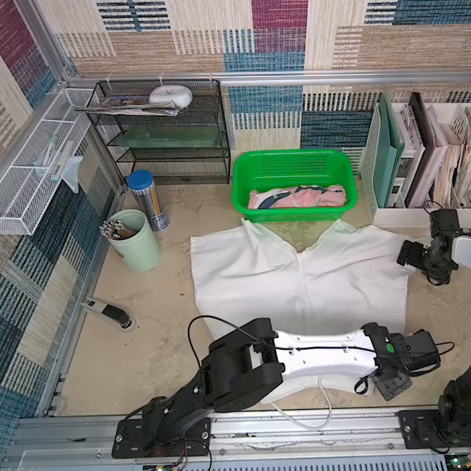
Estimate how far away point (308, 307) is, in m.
0.908
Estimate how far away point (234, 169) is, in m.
1.129
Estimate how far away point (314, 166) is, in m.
1.212
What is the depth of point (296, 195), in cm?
106.8
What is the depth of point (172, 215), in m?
1.151
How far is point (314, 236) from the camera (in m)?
1.078
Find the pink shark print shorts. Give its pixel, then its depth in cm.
(305, 195), 106.8 cm
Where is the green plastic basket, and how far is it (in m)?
(302, 184), 1.102 m
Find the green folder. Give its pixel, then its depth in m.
(388, 155), 0.884 m
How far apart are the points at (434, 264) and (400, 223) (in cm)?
25.1
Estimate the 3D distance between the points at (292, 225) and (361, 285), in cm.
27.7
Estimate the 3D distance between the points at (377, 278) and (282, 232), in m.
0.306
